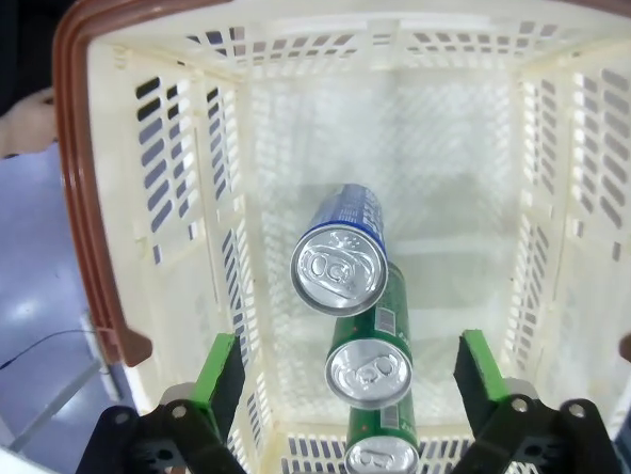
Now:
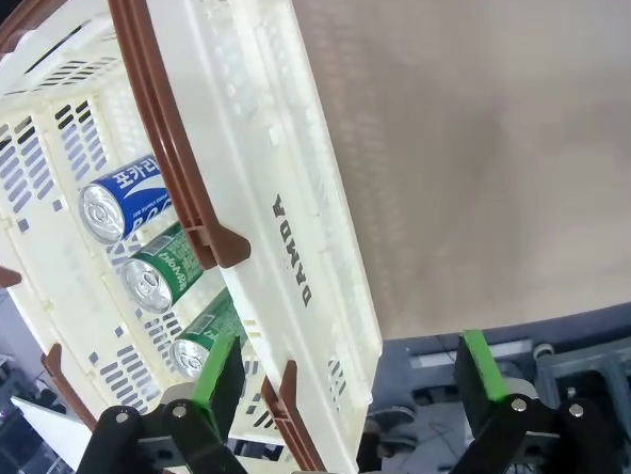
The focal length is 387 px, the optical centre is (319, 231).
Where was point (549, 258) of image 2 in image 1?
out of view
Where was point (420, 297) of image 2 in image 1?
hidden
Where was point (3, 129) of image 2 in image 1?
[154, 84]
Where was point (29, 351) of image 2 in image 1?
out of view
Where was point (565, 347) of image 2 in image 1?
hidden
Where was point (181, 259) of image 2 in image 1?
[408, 341]
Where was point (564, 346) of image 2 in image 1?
hidden
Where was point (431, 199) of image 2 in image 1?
hidden
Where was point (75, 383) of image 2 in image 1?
out of view
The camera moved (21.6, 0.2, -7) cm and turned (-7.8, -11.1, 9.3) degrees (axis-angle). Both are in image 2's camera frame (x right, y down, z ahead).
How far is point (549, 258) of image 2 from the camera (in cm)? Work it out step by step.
Match in image 1: out of view, so can't triangulate
Depth ~ 32.1 cm
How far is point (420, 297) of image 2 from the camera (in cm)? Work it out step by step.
Match in image 1: hidden, so can't triangulate
Depth ~ 37.4 cm
